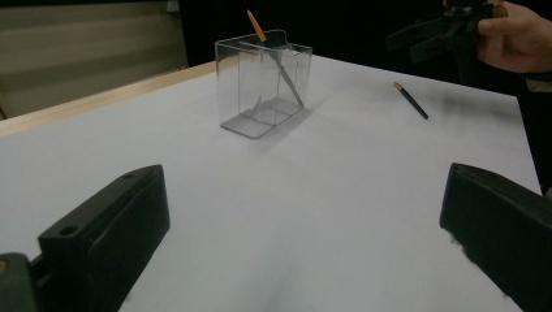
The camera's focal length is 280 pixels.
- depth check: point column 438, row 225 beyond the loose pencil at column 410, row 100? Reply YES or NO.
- NO
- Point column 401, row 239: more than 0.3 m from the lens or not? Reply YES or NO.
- NO
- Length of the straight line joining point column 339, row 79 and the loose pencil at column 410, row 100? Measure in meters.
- Approximately 0.139 m
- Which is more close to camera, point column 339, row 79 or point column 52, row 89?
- Point column 339, row 79
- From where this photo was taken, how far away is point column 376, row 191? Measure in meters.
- Approximately 0.269 m
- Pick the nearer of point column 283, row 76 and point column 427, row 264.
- Point column 427, row 264
